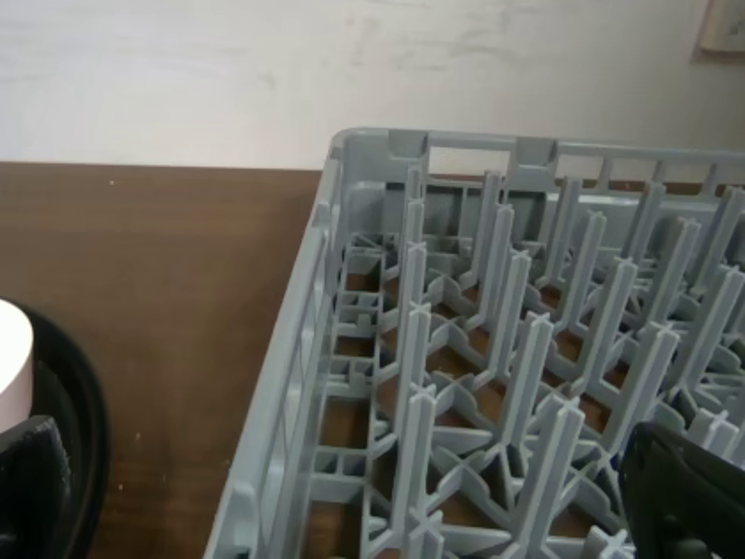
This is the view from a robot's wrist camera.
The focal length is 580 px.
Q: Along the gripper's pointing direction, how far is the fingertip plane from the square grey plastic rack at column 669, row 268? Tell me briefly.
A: Around 272 mm forward.
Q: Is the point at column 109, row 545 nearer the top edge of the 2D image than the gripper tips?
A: No.
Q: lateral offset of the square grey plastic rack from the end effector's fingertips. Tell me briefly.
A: Maybe 223 mm right.
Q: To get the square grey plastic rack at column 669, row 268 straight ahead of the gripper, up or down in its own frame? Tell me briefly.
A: Move down.
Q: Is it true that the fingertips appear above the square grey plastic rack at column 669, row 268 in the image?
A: No.
